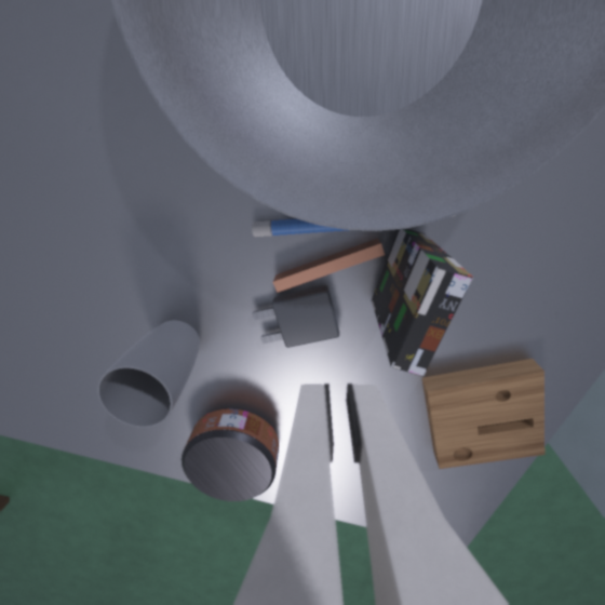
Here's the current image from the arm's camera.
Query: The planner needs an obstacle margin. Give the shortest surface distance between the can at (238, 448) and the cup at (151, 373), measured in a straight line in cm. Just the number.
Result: 5
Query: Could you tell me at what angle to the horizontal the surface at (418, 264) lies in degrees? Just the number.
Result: 90
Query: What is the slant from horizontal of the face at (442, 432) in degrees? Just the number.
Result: 0
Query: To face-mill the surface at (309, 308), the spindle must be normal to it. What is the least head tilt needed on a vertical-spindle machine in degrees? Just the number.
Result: 0
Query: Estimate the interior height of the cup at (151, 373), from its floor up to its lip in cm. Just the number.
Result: 7
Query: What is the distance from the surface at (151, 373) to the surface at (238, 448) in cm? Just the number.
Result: 12
